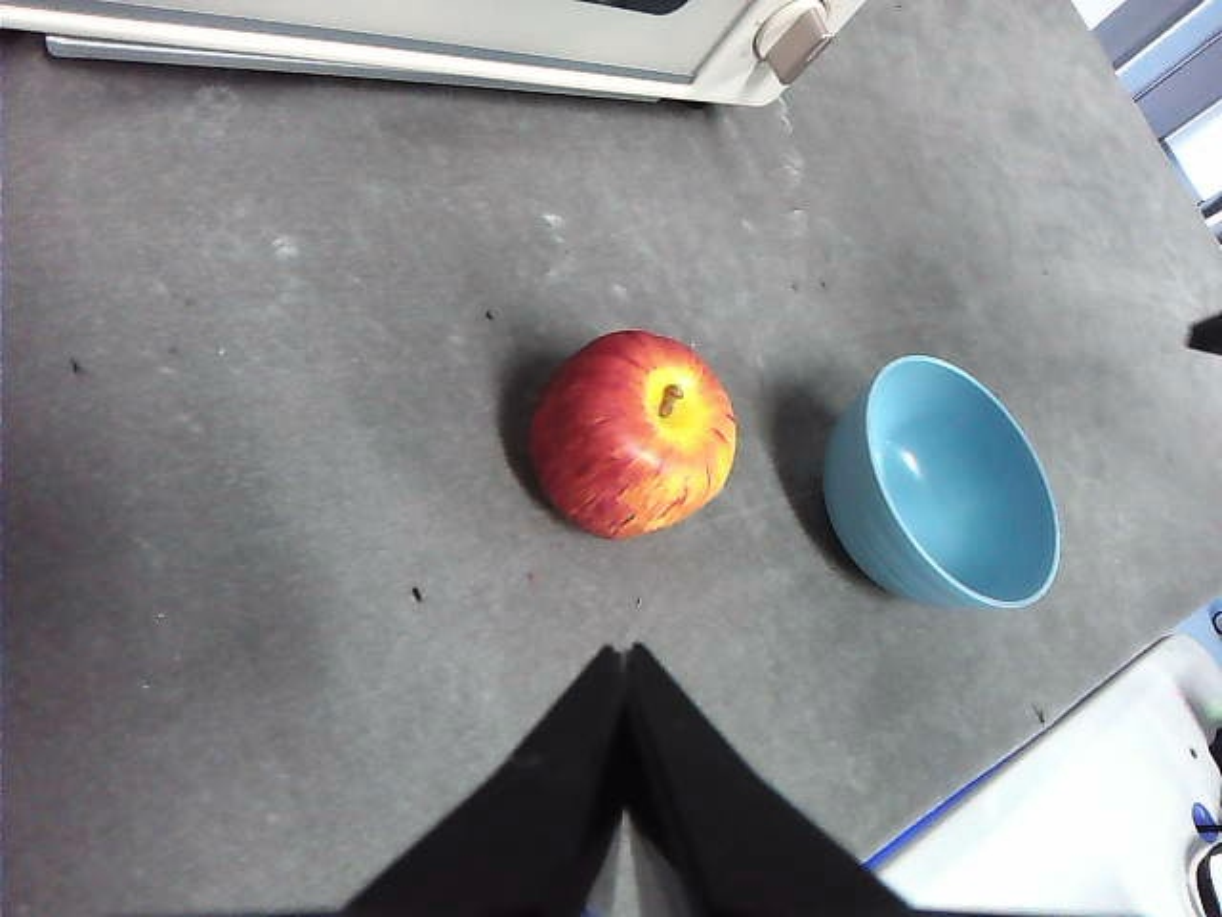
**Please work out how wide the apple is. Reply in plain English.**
The width across the apple works out to 76 millimetres.

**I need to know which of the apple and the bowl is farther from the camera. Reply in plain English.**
In terms of distance to the camera, between the apple and the bowl the larger belongs to the bowl.

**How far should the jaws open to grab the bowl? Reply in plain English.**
The span of the bowl from edge to edge is 116 millimetres.

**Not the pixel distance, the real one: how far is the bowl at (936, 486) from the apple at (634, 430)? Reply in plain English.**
The actual distance between the bowl at (936, 486) and the apple at (634, 430) is close to 226 millimetres.

